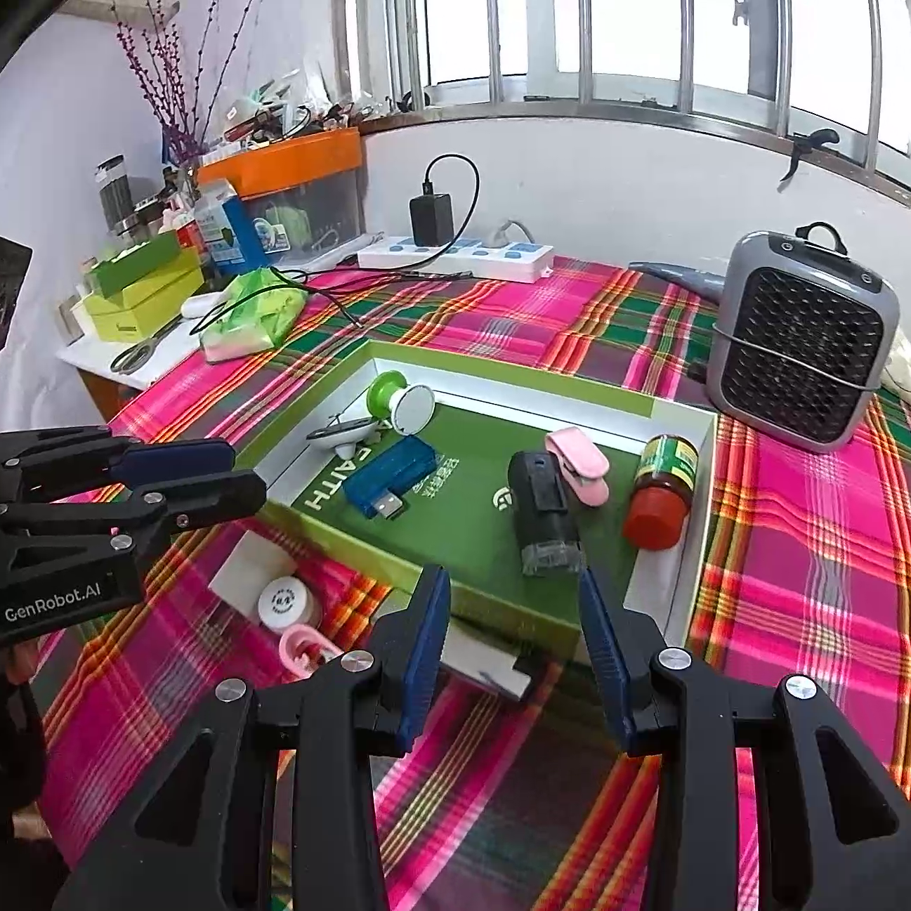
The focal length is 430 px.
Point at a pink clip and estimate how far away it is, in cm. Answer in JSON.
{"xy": [585, 465], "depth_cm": 21.1}
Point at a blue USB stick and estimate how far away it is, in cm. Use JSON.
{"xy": [374, 487], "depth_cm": 21.6}
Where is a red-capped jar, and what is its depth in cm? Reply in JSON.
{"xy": [663, 490], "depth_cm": 19.0}
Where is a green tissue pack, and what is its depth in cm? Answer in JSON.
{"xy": [258, 316], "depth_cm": 34.8}
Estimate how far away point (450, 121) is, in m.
0.508
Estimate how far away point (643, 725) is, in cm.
6.5
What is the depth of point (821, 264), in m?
0.176
